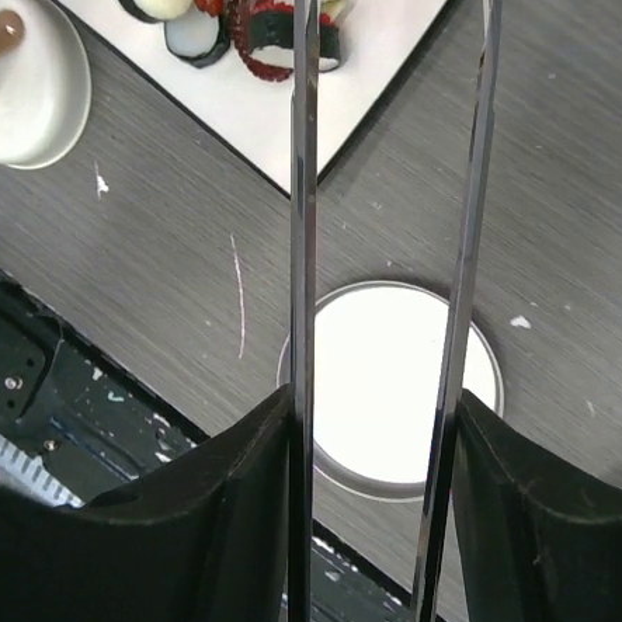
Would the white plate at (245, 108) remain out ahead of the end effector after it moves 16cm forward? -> Yes.
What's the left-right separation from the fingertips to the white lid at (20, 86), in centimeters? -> Left: 21.5cm.
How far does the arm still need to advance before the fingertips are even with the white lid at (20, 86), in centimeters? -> 24.1cm.
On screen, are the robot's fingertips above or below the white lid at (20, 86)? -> Below.
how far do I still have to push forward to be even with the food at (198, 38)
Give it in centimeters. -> 23.0cm.
